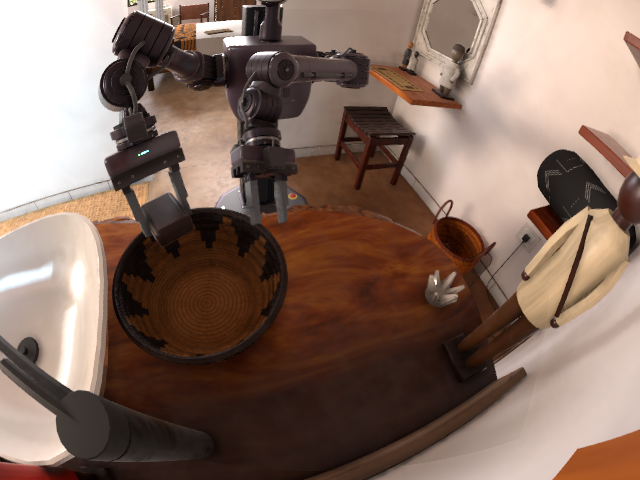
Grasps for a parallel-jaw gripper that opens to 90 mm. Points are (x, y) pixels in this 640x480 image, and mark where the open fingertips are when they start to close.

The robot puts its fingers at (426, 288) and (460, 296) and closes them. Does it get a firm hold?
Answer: No

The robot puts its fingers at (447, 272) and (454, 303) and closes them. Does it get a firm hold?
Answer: Yes

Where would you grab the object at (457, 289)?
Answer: [[426, 277], [452, 307]]

